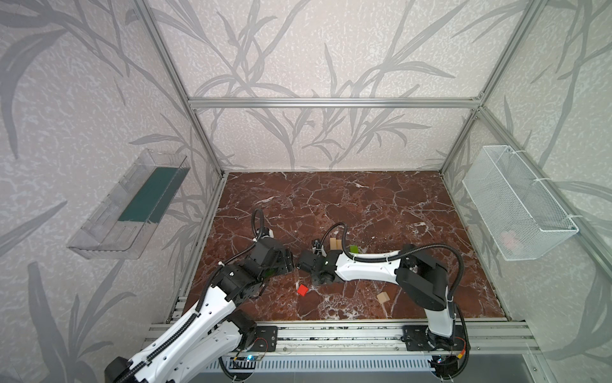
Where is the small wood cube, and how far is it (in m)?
(383, 297), 0.826 m
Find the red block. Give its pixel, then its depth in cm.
(302, 289), 84.9 cm
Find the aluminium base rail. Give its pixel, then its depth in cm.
(342, 339), 76.5 cm
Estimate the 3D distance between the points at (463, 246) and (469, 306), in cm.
24.1
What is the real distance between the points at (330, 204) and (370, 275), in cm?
56.1
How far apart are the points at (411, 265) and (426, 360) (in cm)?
41.0
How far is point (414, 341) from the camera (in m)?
0.741
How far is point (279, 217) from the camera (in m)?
1.060
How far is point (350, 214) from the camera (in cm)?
107.4
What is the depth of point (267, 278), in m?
0.614
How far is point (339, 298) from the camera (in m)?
0.837
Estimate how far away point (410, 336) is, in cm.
75.0
